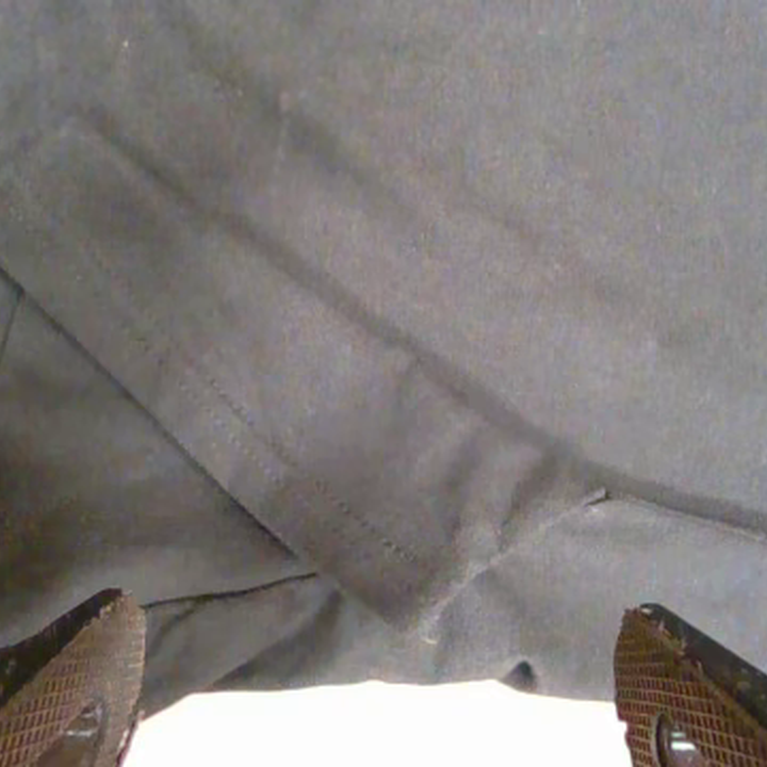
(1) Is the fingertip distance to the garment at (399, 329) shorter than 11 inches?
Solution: yes
